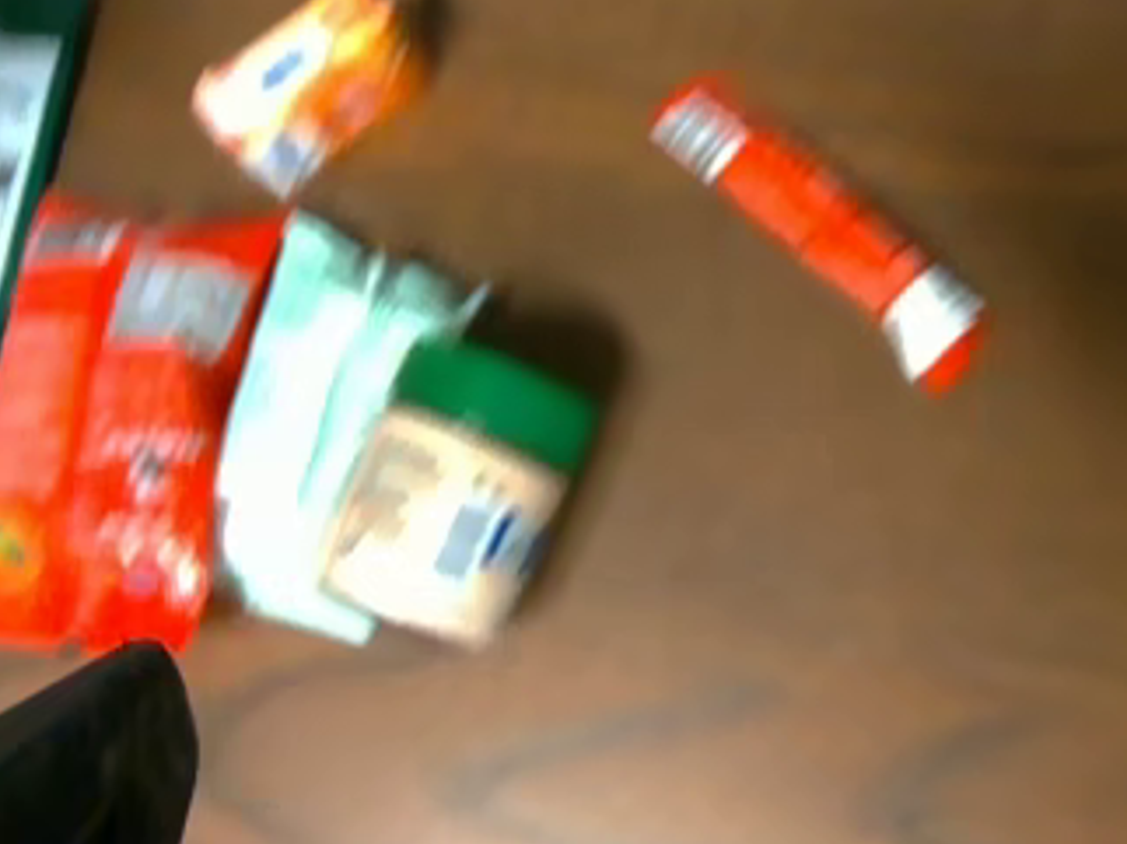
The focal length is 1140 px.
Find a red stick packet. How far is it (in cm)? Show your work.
Position in the image: (82, 537)
Edge pixels: (58, 644), (142, 225)
Apparent span = √((142 - 58)² + (644 - 225)²) = 427 px
True span ≈ 14.6 cm
Depth = focal length · true span / apparent span = 1140 · 14.6 / 427 = 39.0 cm
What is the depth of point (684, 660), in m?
0.377
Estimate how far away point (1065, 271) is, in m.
0.401
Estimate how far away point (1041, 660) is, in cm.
36.5
